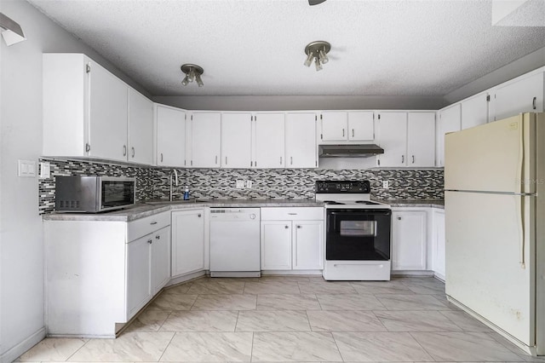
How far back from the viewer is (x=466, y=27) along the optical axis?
209 cm

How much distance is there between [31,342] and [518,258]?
349 cm

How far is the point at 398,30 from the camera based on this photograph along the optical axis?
213 centimetres

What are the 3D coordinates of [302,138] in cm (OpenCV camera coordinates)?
(42, -59, 346)

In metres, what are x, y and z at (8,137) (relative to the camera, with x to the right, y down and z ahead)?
(-1.73, -0.29, 1.65)

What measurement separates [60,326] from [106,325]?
1.15ft

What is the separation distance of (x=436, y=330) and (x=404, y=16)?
2505 millimetres

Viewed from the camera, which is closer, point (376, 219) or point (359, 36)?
point (359, 36)

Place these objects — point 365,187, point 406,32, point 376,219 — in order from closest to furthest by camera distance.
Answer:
point 406,32, point 376,219, point 365,187

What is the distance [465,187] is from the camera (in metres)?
2.24

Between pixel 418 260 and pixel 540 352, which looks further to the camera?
pixel 418 260

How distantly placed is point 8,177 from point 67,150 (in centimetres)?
37

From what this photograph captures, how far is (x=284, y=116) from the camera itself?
3463 millimetres

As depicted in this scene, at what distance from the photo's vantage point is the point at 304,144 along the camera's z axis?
346cm

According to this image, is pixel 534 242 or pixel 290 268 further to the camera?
pixel 290 268

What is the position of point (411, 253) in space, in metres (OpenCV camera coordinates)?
(1.75, 0.91, 3.17)

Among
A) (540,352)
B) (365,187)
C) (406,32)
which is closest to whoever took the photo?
(540,352)

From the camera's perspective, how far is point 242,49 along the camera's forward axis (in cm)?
245

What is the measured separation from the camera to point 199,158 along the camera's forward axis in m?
3.43

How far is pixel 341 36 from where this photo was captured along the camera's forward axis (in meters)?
2.21

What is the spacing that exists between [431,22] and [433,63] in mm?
827

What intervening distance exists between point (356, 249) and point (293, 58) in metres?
2.28

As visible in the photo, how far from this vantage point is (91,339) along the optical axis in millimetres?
1905
